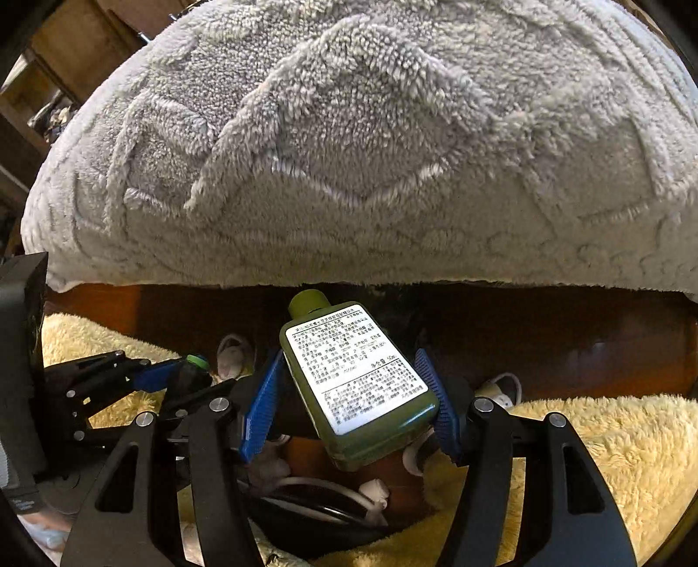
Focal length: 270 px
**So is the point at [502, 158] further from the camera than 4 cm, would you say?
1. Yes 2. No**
1.

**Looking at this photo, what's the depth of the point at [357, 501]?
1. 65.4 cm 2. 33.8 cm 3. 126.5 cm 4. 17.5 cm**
2.

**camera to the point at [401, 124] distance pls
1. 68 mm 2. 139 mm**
1.

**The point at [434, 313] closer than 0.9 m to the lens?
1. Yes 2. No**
1.

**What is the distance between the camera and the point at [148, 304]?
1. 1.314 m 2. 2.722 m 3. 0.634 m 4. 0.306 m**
3.

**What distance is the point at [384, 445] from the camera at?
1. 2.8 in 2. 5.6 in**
1.

